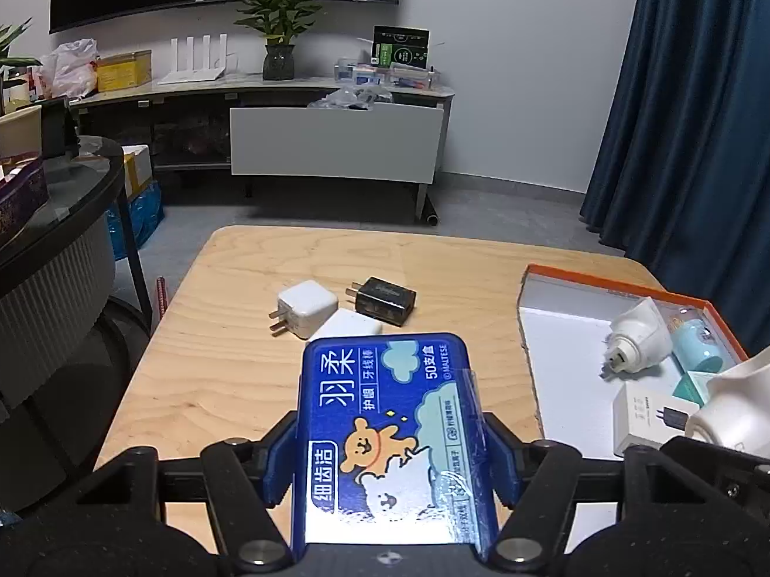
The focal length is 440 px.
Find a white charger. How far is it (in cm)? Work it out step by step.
Position in the image: (304, 306)
Opposite edges: (275, 335), (323, 287)
Size in the image = √((323 - 275)² + (335 - 287)²) = 68 px
Actual size ≈ 5.6 cm
Distance = focal length · actual size / size in the image = 440 · 5.6 / 68 = 36.2 cm
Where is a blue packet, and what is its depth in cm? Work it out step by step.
Position in the image: (392, 457)
Opposite edges: (297, 445), (485, 443)
Size in the image = √((485 - 297)² + (445 - 443)²) = 188 px
Actual size ≈ 5.6 cm
Distance = focal length · actual size / size in the image = 440 · 5.6 / 188 = 13.1 cm
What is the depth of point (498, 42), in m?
1.351
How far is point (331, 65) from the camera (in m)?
1.379
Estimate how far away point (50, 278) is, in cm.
42.4
